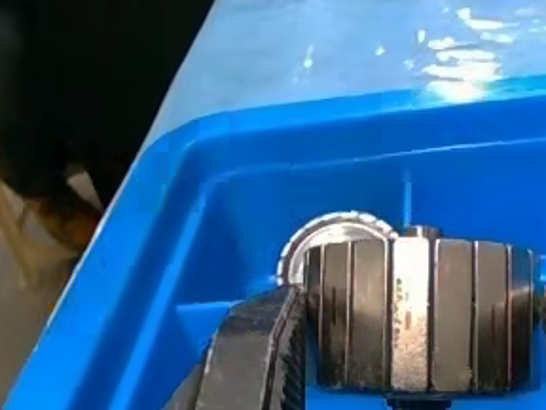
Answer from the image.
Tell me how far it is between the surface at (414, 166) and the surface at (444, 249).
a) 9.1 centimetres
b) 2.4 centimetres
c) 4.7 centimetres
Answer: a
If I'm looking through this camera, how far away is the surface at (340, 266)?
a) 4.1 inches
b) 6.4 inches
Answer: a
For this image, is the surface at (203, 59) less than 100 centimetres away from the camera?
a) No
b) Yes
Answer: b
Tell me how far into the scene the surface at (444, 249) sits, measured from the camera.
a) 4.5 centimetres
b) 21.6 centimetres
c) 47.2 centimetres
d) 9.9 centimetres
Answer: d
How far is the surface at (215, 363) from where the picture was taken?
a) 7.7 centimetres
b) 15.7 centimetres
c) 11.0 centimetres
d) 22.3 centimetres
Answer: a
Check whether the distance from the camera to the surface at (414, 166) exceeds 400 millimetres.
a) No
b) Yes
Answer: a
